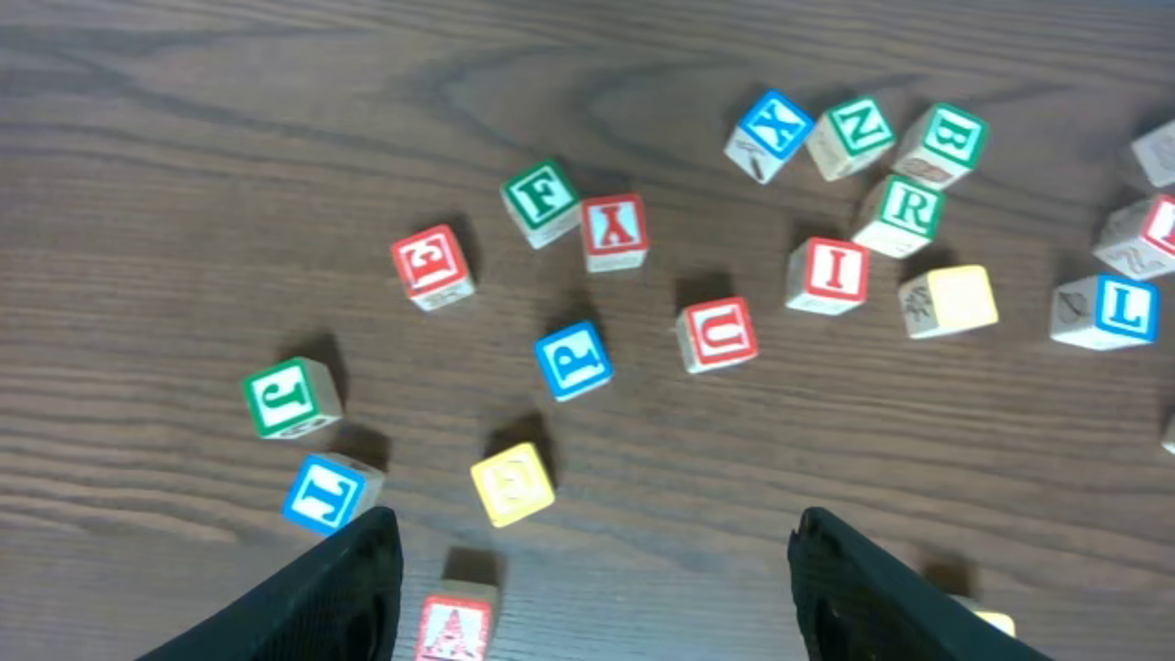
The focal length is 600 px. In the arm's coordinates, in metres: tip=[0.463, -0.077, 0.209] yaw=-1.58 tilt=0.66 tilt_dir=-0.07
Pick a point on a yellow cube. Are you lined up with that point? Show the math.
Yellow cube: at (516, 492)
Where the gripper would land if lowered straight down: (568, 484)
Gap right in the image ≈ -0.024 m
Gap up in the image ≈ -0.003 m
Image right, in the arm's axes = (cos(yaw), sin(yaw)) = (cos(-1.58), sin(-1.58)) = (-0.009, -1.000)
Image up, in the arm's axes = (-sin(yaw), cos(yaw)) = (1.000, -0.009)
Move = gap right × image right + gap up × image up = -0.024 × (-0.009, -1.000) + (-0.003) × (1.000, -0.009) = (-0.003, 0.024) m
Goal = tip + move = (0.463, -0.077) + (-0.003, 0.024) = (0.460, -0.053) m
Distance to move = √((-0.003)² + 0.024²) = 0.024 m
Lined up (within 0.02 m)? 0.024 ≥ 0.02, so no
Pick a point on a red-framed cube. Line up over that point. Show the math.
Red-framed cube: at (426, 254)
Where the gripper would land if lowered straight down: (568, 484)
Gap right in the image ≈ -0.072 m
Gap up in the image ≈ 0.109 m
Image right, in the arm's axes = (cos(yaw), sin(yaw)) = (cos(-1.58), sin(-1.58)) = (-0.009, -1.000)
Image up, in the arm's axes = (-sin(yaw), cos(yaw)) = (1.000, -0.009)
Move = gap right × image right + gap up × image up = -0.072 × (-0.009, -1.000) + 0.109 × (1.000, -0.009) = (0.110, 0.071) m
Goal = tip + move = (0.463, -0.077) + (0.110, 0.071) = (0.573, -0.006) m
Distance to move = √(0.110² + 0.071²) = 0.131 m
Lined up already (within 0.02 m)? 0.131 ≥ 0.02, so no
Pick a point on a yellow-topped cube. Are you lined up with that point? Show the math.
Yellow-topped cube: at (948, 302)
Where the gripper would land if lowered straight down: (568, 484)
Gap right in the image ≈ 0.186 m
Gap up in the image ≈ 0.091 m
Image right, in the arm's axes = (cos(yaw), sin(yaw)) = (cos(-1.58), sin(-1.58)) = (-0.009, -1.000)
Image up, in the arm's axes = (-sin(yaw), cos(yaw)) = (1.000, -0.009)
Move = gap right × image right + gap up × image up = 0.186 × (-0.009, -1.000) + 0.091 × (1.000, -0.009) = (0.089, -0.187) m
Goal = tip + move = (0.463, -0.077) + (0.089, -0.187) = (0.552, -0.264) m
Distance to move = √(0.089² + (-0.187)²) = 0.207 m
Lined up (within 0.02 m)? 0.207 ≥ 0.02, so no
